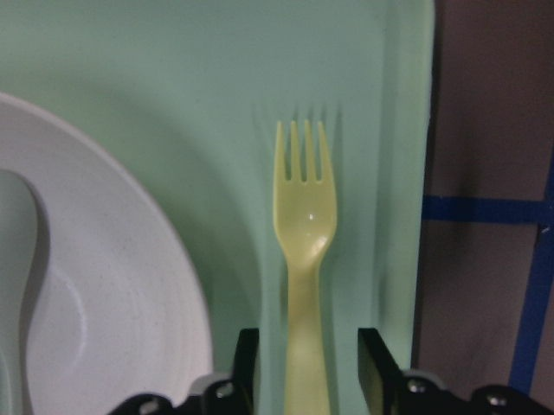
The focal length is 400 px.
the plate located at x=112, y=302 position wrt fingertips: 85 millimeters to the left, 15 millimeters up, 17 millimeters forward
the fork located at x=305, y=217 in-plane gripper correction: 1 millimeter to the left, 53 millimeters up
